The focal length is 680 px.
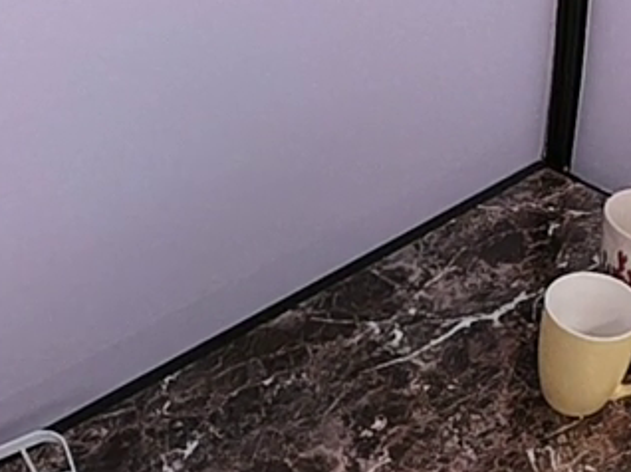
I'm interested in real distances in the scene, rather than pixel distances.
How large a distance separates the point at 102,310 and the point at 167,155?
14.8 centimetres

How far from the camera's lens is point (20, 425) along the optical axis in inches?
22.36

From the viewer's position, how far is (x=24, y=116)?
46.6 centimetres

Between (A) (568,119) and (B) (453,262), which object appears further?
(A) (568,119)

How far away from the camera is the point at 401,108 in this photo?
0.706 metres

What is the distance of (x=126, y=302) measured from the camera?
59.1cm

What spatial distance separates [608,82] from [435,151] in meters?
0.274

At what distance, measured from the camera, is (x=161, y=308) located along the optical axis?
2.038 feet

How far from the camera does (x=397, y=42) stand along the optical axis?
66.4 cm

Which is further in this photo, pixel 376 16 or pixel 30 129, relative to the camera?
pixel 376 16

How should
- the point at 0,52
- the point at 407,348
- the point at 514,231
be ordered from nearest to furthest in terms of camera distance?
the point at 0,52, the point at 407,348, the point at 514,231

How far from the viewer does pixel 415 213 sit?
795 millimetres

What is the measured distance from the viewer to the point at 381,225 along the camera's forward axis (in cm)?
76.7

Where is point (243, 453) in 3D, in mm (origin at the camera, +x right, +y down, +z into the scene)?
(-60, 176, 534)

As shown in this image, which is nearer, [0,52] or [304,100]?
[0,52]

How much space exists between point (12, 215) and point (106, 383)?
0.201 meters

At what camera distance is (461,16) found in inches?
27.75

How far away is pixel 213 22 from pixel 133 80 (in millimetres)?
80

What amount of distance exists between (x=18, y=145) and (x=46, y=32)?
0.086 meters

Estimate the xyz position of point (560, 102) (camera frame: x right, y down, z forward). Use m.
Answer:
(0.332, -0.185, 0.876)

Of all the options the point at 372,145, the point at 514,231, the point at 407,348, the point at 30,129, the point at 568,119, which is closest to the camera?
the point at 30,129

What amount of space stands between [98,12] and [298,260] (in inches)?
13.27

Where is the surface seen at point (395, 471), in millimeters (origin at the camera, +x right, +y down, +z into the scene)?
(62, 183, 506)
